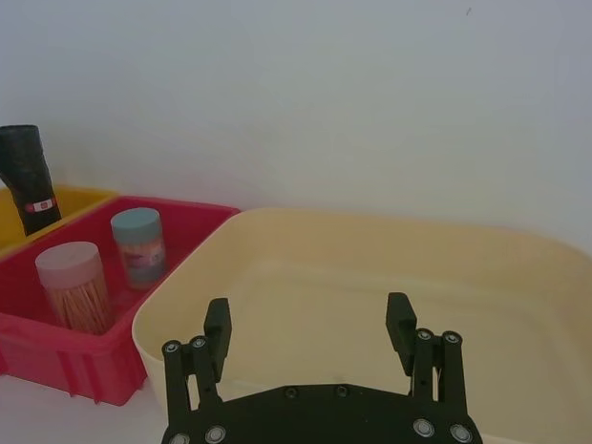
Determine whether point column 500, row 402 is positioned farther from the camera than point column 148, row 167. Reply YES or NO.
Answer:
NO
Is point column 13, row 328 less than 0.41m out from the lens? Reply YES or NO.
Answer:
YES
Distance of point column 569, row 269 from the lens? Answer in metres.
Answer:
about 0.351m
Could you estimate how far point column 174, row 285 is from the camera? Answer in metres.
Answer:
about 0.303m
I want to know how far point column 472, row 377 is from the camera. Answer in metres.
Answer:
about 0.297m
